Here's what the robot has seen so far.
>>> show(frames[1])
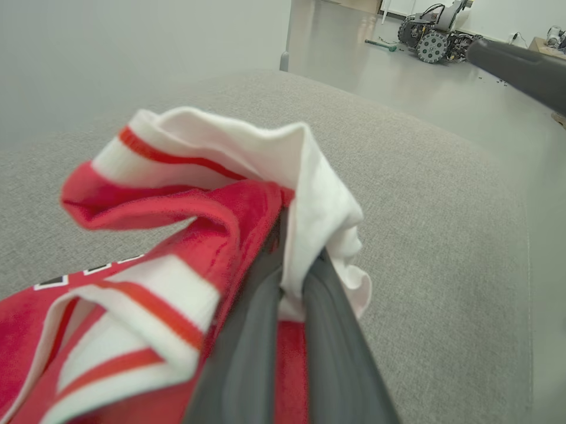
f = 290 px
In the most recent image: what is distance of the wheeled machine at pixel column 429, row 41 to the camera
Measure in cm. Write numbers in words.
Two hundred twenty-two centimetres
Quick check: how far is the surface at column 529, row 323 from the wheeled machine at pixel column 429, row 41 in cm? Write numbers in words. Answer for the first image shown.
Two hundred sixty-five centimetres
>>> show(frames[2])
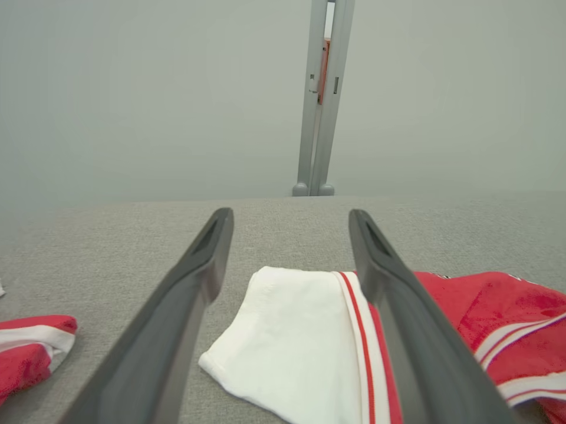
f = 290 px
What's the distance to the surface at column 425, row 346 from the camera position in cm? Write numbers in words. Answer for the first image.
Nineteen centimetres
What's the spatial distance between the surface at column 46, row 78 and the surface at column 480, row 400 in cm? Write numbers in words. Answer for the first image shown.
Seventy-one centimetres
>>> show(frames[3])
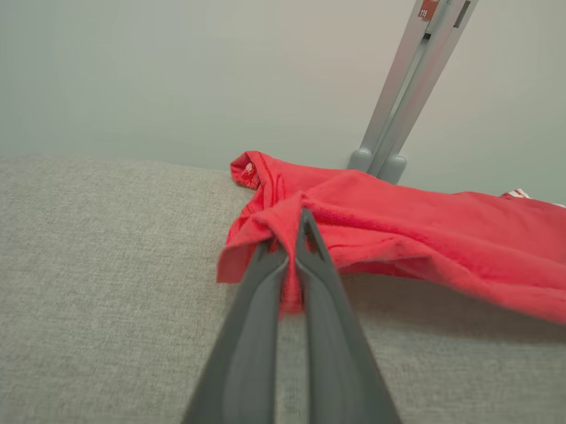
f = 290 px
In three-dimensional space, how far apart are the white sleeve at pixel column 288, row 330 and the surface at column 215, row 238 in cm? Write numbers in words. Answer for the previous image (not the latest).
Sixteen centimetres
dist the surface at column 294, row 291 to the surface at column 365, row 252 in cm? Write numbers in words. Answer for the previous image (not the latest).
Fifteen centimetres
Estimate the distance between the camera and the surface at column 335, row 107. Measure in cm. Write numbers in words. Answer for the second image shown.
Sixty-four centimetres
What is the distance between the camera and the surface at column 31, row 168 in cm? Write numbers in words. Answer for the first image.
Twenty-four centimetres
